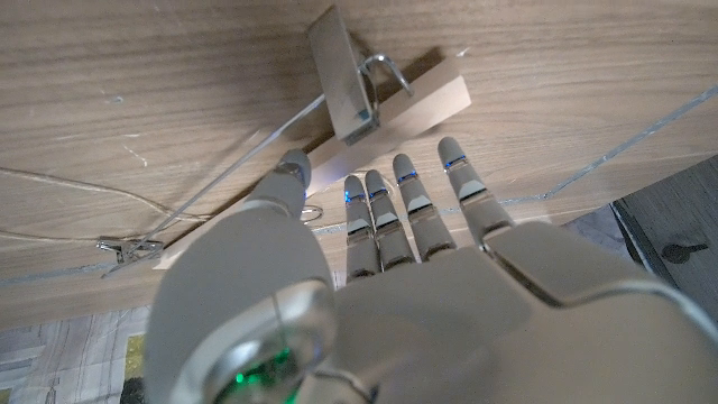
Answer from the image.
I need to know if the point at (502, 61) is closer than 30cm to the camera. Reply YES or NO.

YES

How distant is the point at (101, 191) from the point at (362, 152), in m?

0.18m

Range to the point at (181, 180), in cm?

18cm

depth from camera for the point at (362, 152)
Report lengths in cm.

15cm

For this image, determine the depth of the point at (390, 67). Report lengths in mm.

119mm

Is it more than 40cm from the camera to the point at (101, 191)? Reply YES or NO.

NO

